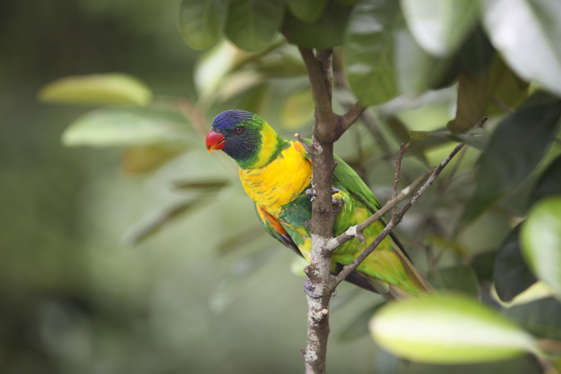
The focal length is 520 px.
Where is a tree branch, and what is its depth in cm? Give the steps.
Position in the image: (399, 214)
Opposite edges: (335, 285), (485, 116)
Apparent span = sqrt((485 - 335)**2 + (285 - 116)**2) = 226 px
True span ~ 15.2 cm
Depth = focal length * true span / apparent span = 520 * 15.2 / 226 = 35.0 cm
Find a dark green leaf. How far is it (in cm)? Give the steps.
Position in the image: (158, 220)
Opposite edges: (121, 240), (203, 198)
Apparent span = sqrt((203 - 121)**2 + (240 - 198)**2) = 92 px
True span ~ 10.1 cm
Depth = focal length * true span / apparent span = 520 * 10.1 / 92 = 57.1 cm
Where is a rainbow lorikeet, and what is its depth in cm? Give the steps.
Position in the image: (292, 204)
Opposite edges: (215, 118), (417, 293)
Apparent span = sqrt((417 - 215)**2 + (293 - 118)**2) = 267 px
True span ~ 23.6 cm
Depth = focal length * true span / apparent span = 520 * 23.6 / 267 = 46.0 cm
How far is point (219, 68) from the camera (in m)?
0.564
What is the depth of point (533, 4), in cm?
29.1
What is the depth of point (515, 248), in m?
0.400
